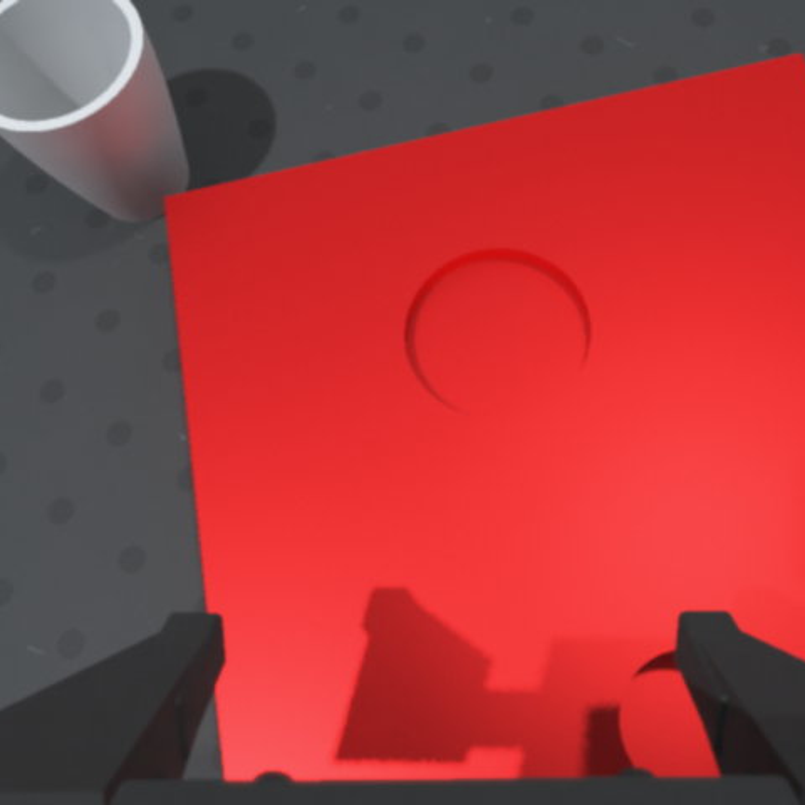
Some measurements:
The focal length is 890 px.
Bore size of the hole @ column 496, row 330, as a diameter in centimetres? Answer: Approximately 4.5 cm.
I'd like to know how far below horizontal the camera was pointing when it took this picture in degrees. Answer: Approximately 68°.
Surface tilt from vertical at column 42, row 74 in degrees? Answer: Approximately 8°.
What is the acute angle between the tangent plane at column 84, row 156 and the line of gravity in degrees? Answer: Approximately 7°.
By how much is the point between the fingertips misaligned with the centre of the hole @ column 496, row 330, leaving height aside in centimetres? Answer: Approximately 7.6 cm.
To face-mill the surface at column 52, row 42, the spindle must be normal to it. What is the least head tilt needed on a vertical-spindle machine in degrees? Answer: Approximately 83°.
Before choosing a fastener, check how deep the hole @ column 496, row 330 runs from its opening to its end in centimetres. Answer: Approximately 0.5 cm.
